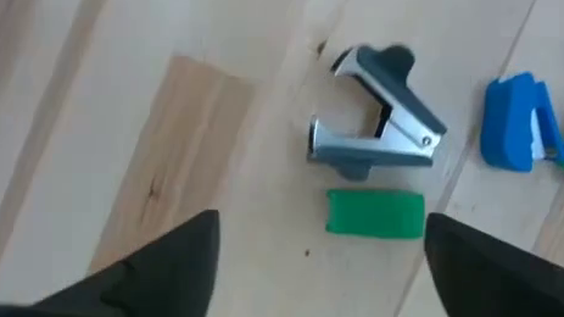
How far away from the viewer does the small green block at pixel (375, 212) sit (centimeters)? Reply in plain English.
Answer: The estimated depth of the small green block at pixel (375, 212) from the camera is 14.9 centimeters.
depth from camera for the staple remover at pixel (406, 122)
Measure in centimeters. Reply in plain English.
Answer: From the lens, the staple remover at pixel (406, 122) is about 15.4 centimeters away.
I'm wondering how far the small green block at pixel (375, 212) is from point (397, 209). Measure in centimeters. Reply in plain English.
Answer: The distance of point (397, 209) from the small green block at pixel (375, 212) is about 0.8 centimeters.
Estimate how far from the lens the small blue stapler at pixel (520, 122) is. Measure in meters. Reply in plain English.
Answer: The z-distance from the camera to the small blue stapler at pixel (520, 122) is 0.153 meters.
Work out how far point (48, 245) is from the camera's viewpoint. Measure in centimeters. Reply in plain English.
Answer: Point (48, 245) has a depth from the camera of 16.9 centimeters.
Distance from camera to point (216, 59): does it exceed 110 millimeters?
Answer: Yes.
